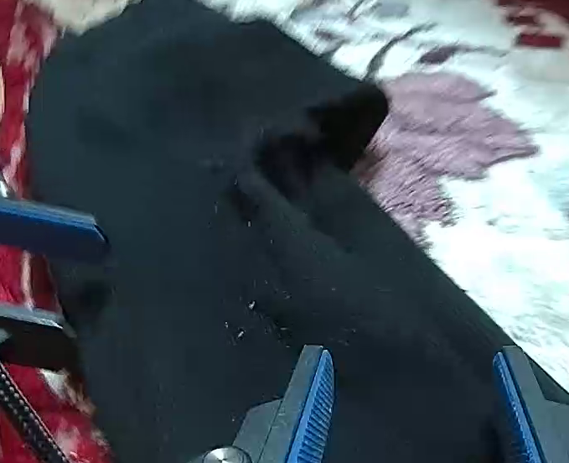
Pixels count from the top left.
Range to the surface at 542,69? In meters, please. Number only. 0.236
I'd like the distance from the camera to the surface at 3,141. In meters, please. Number only. 0.395
How far away does the surface at 126,340 sit from the point where this was shot? In meters, please. Number only. 0.179
Roughly how far is the surface at 1,185 from the surface at 21,247 in the actual scene? In meters, please. Number only. 0.028
what depth is the surface at 205,292 at
In meters, please. Number only. 0.175
What is the Euclidean distance between the surface at 205,292 and the surface at 542,69? In meters, please. Number only. 0.201
